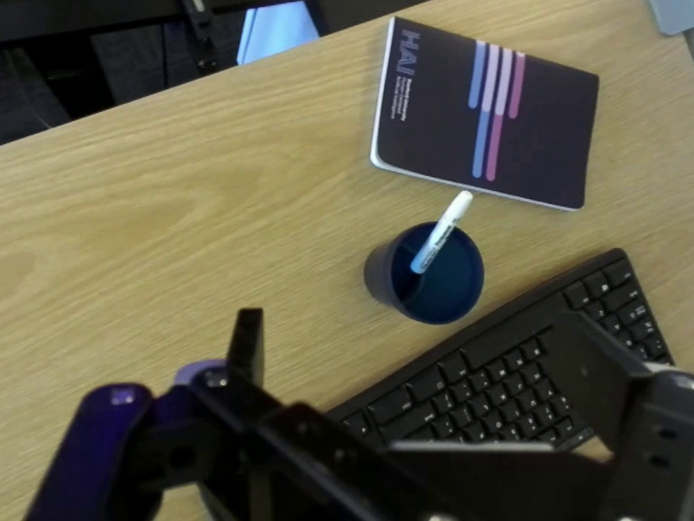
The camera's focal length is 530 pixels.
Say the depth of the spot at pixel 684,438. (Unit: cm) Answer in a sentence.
The depth of the spot at pixel 684,438 is 9 centimeters.
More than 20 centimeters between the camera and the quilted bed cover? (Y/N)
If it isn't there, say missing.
missing
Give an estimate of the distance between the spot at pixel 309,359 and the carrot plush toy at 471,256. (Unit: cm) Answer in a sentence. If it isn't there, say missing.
missing
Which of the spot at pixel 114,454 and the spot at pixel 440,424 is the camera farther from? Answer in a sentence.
Of the spot at pixel 114,454 and the spot at pixel 440,424, the one farther from the camera is the spot at pixel 440,424.
